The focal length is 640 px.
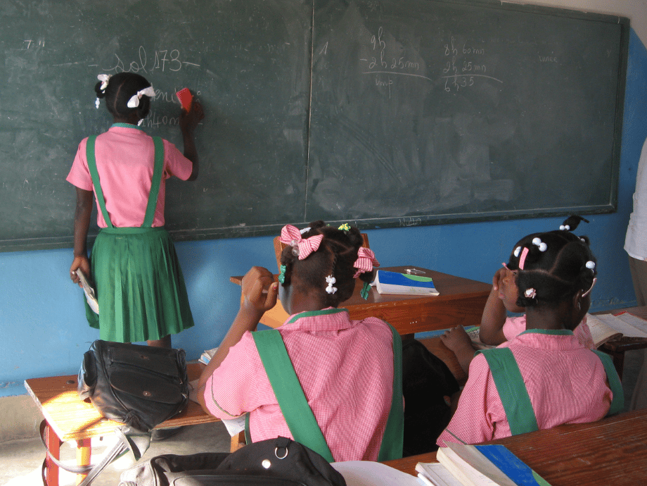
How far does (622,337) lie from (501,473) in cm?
131

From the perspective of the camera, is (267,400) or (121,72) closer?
(267,400)

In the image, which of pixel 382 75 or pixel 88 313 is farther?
pixel 382 75

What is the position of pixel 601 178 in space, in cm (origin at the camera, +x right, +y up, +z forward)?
(198, 46, 452)

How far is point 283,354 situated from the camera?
4.29 ft

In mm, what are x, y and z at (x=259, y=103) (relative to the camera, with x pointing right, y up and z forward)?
(-323, 706, 3267)

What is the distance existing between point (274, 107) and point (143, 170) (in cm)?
92

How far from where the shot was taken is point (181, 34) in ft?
9.85

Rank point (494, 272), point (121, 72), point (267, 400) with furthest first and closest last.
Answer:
point (494, 272), point (121, 72), point (267, 400)

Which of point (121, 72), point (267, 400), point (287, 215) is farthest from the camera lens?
point (287, 215)

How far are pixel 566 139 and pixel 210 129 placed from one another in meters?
2.51

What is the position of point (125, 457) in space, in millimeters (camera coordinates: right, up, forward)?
(-808, -874, 2638)

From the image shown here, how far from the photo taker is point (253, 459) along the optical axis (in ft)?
3.18

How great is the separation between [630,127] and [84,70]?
368 centimetres

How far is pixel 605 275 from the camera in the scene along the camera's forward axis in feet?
15.3

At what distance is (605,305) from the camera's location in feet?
15.4

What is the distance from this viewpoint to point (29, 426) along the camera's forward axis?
289cm

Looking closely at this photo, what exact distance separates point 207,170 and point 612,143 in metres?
2.96

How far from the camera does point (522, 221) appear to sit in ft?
14.1

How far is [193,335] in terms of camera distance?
10.9 feet

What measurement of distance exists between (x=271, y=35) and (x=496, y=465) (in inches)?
102

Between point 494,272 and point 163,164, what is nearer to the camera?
point 163,164

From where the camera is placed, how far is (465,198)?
160 inches
